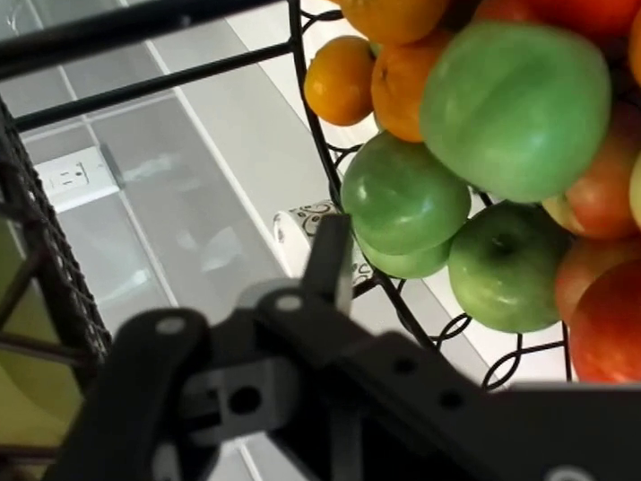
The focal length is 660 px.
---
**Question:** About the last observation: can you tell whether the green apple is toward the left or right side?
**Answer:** right

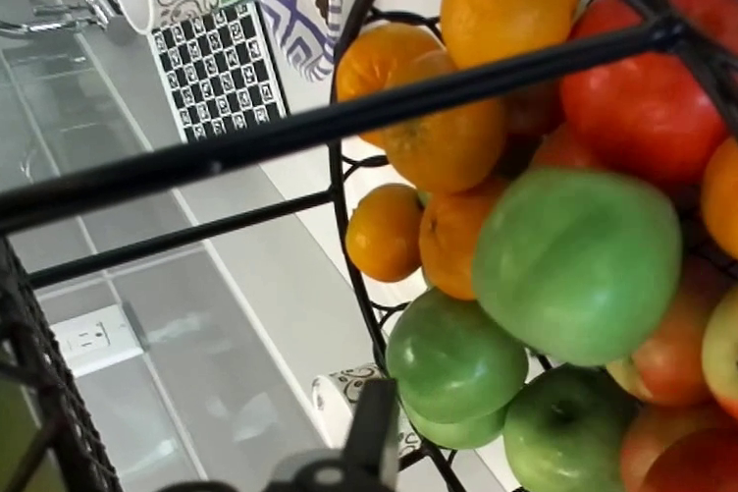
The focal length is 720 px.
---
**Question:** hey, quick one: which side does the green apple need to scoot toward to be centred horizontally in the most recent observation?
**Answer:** left

